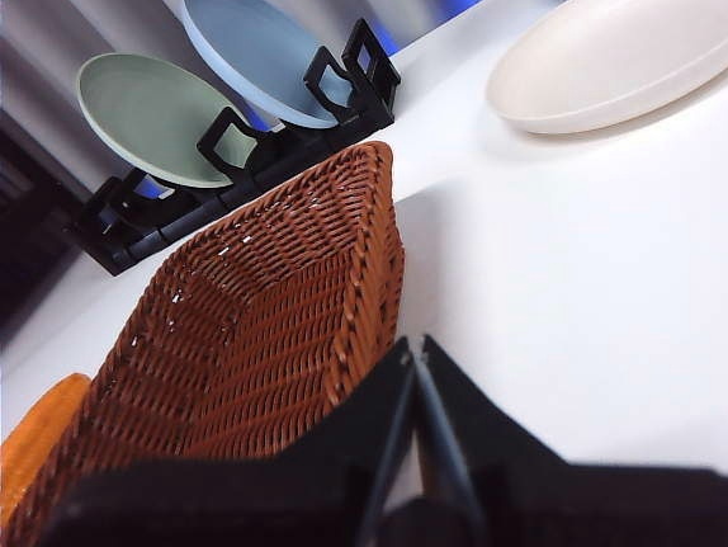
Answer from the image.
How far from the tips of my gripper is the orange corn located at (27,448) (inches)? 13.9 in
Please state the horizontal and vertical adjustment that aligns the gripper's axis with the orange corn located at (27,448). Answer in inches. 9.7 in left, then 7.2 in down
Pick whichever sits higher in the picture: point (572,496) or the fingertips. The fingertips
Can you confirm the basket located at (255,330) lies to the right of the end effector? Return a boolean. False
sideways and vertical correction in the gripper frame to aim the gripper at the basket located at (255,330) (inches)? 4.1 in left, then 4.6 in down
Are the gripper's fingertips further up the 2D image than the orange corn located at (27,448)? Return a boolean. True
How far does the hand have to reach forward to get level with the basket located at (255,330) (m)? 0.210 m
